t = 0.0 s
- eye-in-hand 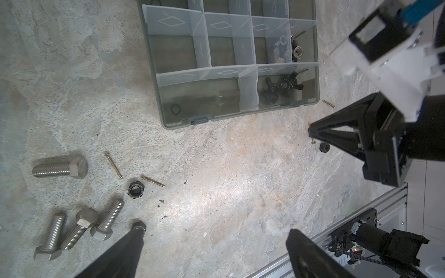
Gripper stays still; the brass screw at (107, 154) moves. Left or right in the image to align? right
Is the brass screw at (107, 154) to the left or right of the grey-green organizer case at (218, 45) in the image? left
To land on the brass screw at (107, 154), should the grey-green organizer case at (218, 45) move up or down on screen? down
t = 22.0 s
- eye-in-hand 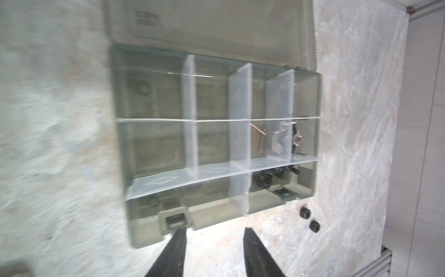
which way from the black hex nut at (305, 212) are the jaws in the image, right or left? left
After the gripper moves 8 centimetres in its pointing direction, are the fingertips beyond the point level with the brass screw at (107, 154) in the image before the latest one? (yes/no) No.
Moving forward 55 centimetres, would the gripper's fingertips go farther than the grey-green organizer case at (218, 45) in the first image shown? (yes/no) Yes.
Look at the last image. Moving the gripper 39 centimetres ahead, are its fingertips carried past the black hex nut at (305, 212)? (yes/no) Yes.
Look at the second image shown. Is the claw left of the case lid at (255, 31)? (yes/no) Yes.
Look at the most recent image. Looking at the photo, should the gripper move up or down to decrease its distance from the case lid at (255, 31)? up
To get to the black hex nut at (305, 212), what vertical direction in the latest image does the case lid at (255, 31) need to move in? down
